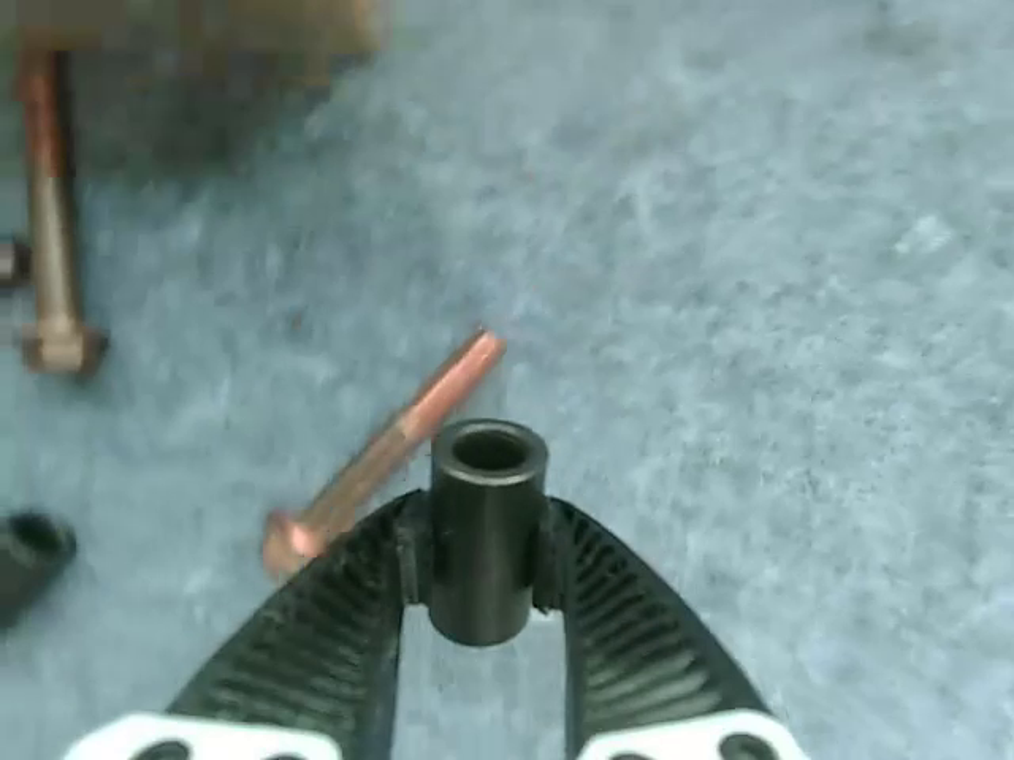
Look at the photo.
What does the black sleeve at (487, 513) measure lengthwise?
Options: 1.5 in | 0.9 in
1.5 in
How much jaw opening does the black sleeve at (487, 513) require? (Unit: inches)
0.7 in
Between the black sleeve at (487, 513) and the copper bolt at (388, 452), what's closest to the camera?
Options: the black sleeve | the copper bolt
the black sleeve
